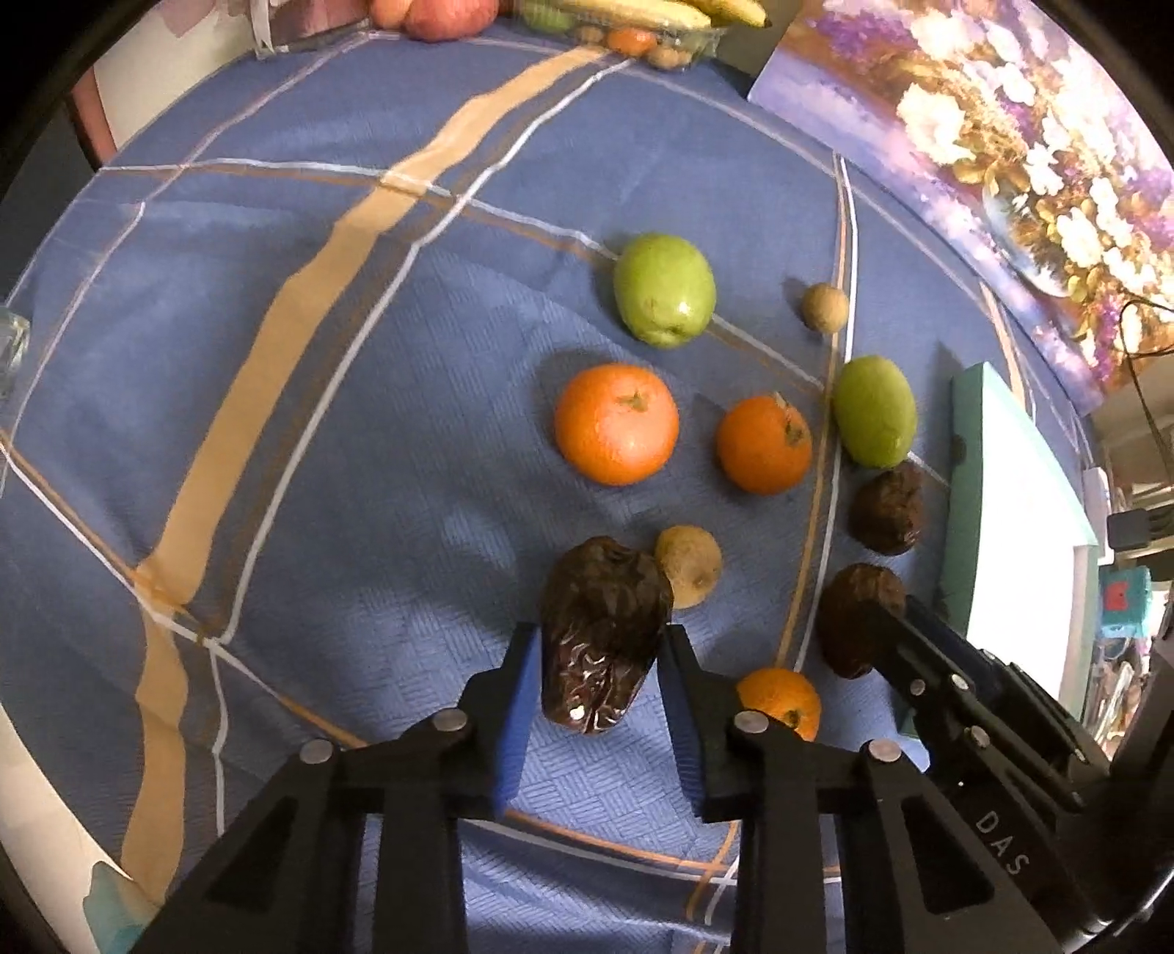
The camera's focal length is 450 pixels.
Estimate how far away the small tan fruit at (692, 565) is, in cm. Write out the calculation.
Actual span: about 2.8 cm
Opposite edges: (677, 525), (705, 599)
Span in pixels = sqrt((705 - 677)^2 + (599 - 525)^2) = 79 px
Distance from the camera = focal length * actual span / span in pixels = 450 * 2.8 / 79 = 15.9 cm
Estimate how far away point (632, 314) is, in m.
0.155
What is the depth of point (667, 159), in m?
0.200
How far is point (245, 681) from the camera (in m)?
0.118
